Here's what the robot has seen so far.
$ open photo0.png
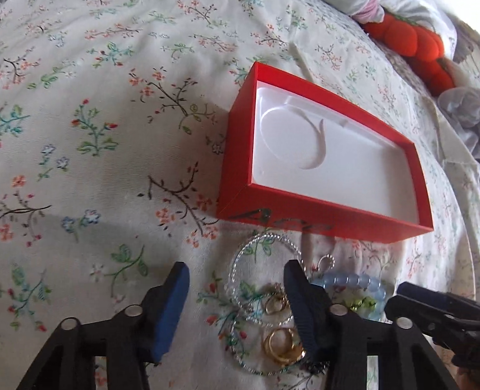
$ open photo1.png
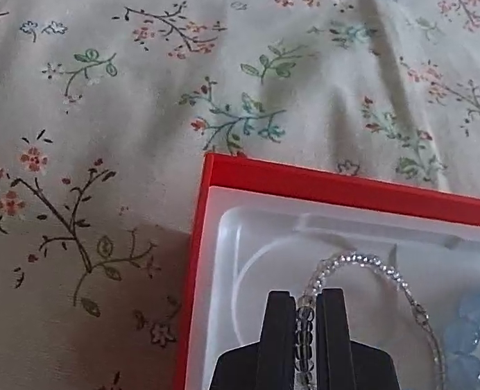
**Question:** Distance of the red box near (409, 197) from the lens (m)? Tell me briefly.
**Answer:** 0.152 metres or so.

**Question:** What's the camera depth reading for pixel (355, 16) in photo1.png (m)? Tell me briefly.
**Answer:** Maybe 0.296 metres.

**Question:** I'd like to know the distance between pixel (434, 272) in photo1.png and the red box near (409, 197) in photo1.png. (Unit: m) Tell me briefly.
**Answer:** ~0.030 metres

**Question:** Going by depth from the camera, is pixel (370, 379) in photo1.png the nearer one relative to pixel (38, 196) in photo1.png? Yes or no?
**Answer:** yes

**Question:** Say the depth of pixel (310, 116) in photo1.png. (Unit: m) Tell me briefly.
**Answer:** Roughly 0.226 metres from the viewpoint.

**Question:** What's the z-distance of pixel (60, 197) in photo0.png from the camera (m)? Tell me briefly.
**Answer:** Maybe 0.104 metres.

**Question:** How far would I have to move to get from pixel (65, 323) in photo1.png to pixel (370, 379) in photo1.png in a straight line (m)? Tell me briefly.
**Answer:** I get 0.112 metres.

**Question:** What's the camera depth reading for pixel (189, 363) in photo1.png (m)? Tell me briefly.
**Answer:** Looks like 0.123 metres.

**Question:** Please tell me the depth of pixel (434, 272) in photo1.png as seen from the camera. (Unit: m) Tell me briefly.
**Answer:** I'd say 0.161 metres.

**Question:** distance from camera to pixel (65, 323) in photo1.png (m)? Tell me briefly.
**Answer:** It's about 0.162 metres away.

